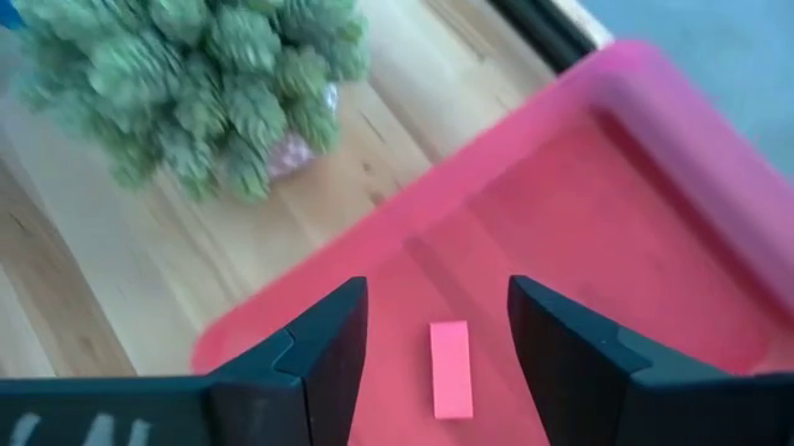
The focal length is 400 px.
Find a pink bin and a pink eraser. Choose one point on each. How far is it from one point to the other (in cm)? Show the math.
Pink bin: at (611, 197), depth: about 24.1 cm
Pink eraser: at (453, 406), depth: about 22.0 cm
Gap across the image: about 15.2 cm
Depth gap = 24.1 - 22.0 = 2.1 cm
Distance = sqrt(gap across the image^2 + depth gap^2) = sqrt(15.2^2 + 2.1^2) = 15.3 cm
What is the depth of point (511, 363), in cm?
23.0
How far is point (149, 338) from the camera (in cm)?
25.1
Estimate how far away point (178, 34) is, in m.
0.14
